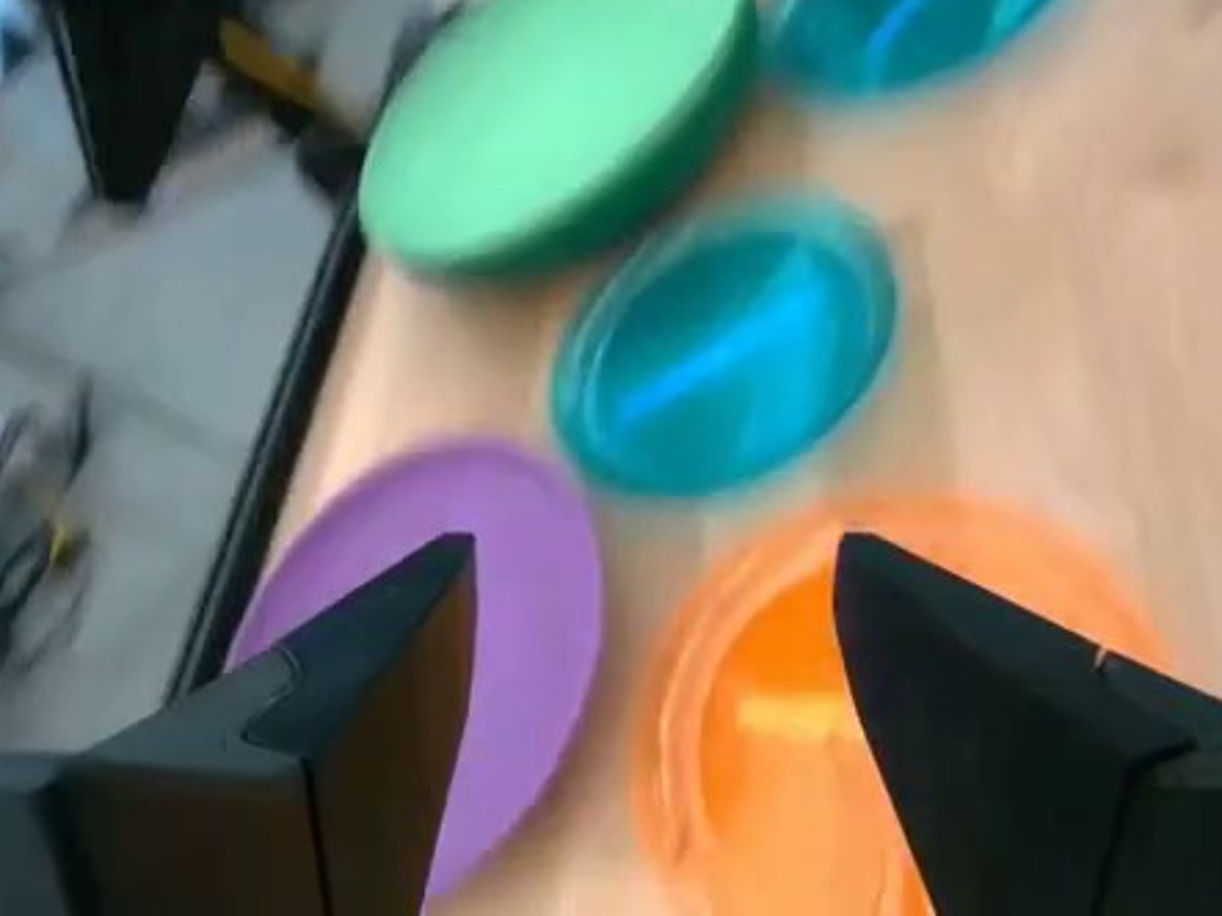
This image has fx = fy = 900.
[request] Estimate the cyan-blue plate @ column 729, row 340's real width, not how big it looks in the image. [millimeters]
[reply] Around 158 millimeters.
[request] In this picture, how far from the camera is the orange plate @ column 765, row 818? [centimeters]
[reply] Around 27.7 centimeters.
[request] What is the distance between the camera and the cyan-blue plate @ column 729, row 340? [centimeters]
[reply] Around 39.0 centimeters.
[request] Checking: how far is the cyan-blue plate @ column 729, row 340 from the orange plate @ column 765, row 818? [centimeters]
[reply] Around 19.6 centimeters.
